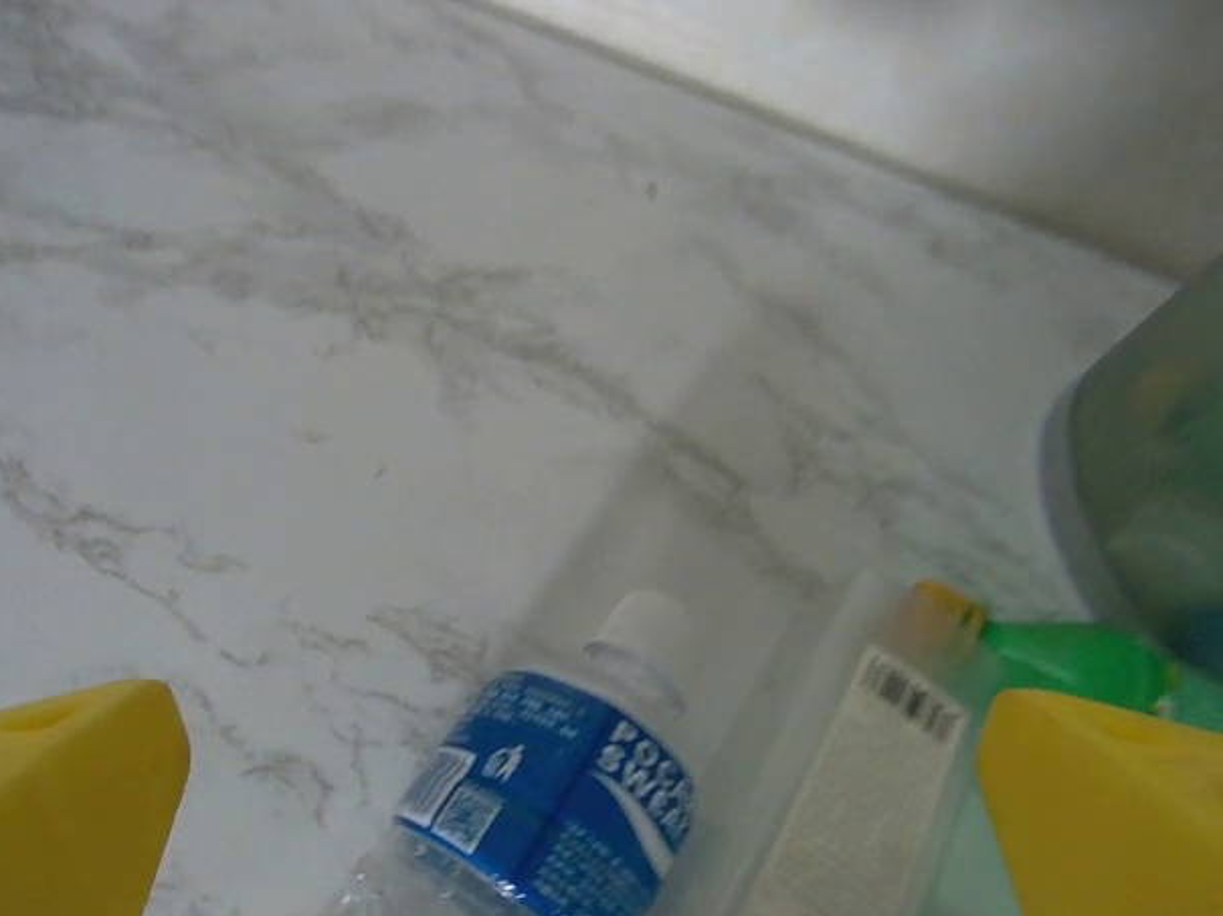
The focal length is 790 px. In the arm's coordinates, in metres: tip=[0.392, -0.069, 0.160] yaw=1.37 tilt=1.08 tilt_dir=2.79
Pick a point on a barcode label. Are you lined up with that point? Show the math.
Barcode label: at (443, 773)
Spot straight below the gripper: (467, 824)
Offset right in the image ≈ -0.004 m
Offset up in the image ≈ 0.011 m
Image right, in the arm's axes = (cos(yaw), sin(yaw)) = (cos(1.37), sin(1.37)) = (0.199, 0.980)
Image up, in the arm's axes = (-sin(yaw), cos(yaw)) = (-0.980, 0.199)
Move = offset right × image right + offset up × image up = -0.004 × (0.199, 0.980) + 0.011 × (-0.980, 0.199) = (-0.012, -0.002) m
New position = tip + move = (0.392, -0.069) + (-0.012, -0.002) = (0.380, -0.071) m
Length of the move = √((-0.012)² + (-0.002)²) = 0.012 m
Lined up (within 0.02 m)? 0.012 < 0.02, so yes
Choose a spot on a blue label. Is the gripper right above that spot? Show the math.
Blue label: at (546, 789)
Spot straight below the gripper: (467, 824)
Offset right in the image ≈ 0.017 m
Offset up in the image ≈ 0.008 m
Image right, in the arm's axes = (cos(yaw), sin(yaw)) = (cos(1.37), sin(1.37)) = (0.199, 0.980)
Image up, in the arm's axes = (-sin(yaw), cos(yaw)) = (-0.980, 0.199)
Move = offset right × image right + offset up × image up = 0.017 × (0.199, 0.980) + 0.008 × (-0.980, 0.199) = (-0.004, 0.018) m
New position = tip + move = (0.392, -0.069) + (-0.004, 0.018) = (0.388, -0.051) m
Length of the move = √((-0.004)² + 0.018²) = 0.018 m
Lined up (within 0.02 m)? 0.018 < 0.02, so yes
